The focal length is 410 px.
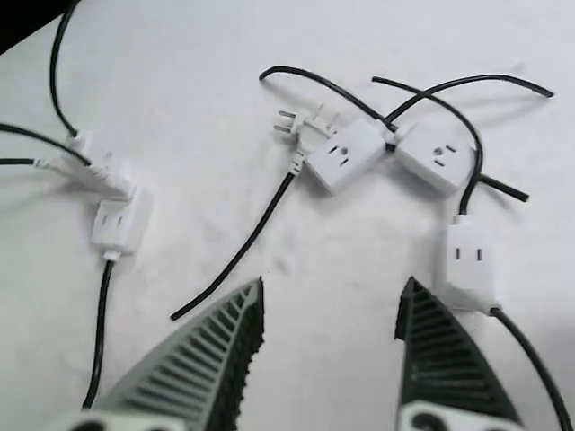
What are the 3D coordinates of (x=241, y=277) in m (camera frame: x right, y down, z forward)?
(-0.024, 0.043, 0.263)

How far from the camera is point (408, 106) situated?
26.8 cm

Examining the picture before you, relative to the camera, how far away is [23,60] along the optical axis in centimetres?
33.7

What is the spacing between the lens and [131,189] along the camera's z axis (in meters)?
0.279

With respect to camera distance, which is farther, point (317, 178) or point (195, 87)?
point (195, 87)

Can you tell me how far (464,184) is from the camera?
0.256 meters

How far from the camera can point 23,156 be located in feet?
1.059

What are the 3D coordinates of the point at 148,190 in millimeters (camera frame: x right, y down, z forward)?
(-92, -14, 289)

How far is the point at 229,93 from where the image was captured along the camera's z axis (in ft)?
0.980

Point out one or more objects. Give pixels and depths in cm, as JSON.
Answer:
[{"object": "loose two-prong plug", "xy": [301, 121], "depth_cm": 26.9}, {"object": "white outlet socket", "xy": [346, 153], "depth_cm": 25.6}]

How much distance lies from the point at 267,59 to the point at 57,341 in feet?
0.801

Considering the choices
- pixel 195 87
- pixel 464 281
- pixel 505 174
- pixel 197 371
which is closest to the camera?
pixel 197 371

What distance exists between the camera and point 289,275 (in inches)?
10.20

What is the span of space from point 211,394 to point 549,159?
256mm

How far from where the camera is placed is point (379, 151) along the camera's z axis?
25.8 cm

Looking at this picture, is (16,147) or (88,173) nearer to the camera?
(88,173)

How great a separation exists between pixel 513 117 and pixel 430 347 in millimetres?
217

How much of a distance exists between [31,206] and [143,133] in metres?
0.102
